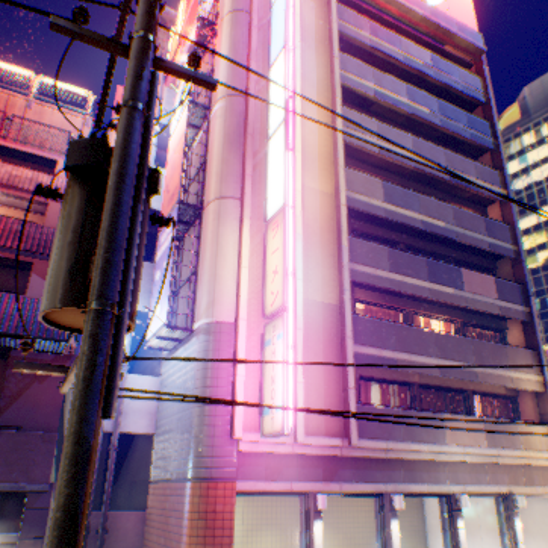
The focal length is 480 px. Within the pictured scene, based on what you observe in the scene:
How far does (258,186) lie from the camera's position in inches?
685

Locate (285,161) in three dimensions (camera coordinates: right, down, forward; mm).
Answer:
(375, -3697, 16125)

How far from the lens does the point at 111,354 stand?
3.52 meters

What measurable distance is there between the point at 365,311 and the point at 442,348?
11.8 ft

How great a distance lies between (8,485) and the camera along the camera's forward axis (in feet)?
33.4

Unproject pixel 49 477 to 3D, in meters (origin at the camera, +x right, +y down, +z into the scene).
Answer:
(-4.93, 4.48, 10.53)

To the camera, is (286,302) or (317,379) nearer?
(286,302)

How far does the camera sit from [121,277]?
364cm

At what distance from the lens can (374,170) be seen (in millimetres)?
22523

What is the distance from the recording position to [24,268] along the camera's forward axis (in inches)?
586

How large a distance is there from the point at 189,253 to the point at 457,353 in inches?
435

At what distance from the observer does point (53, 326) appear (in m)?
4.39

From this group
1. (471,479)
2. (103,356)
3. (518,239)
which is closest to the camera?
(103,356)

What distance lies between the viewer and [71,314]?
421 centimetres

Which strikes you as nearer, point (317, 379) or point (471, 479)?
point (317, 379)

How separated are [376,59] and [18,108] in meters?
16.9

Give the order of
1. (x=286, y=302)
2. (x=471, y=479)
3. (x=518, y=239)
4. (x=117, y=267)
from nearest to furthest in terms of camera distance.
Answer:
(x=117, y=267) < (x=286, y=302) < (x=471, y=479) < (x=518, y=239)

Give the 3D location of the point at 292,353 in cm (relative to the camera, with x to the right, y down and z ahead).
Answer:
(53, 225, 1356)

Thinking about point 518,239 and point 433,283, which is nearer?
point 433,283

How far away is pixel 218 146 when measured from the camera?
1780 centimetres

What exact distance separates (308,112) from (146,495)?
15.9m

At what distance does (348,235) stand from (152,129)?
1457cm

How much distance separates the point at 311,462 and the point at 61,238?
40.1 ft
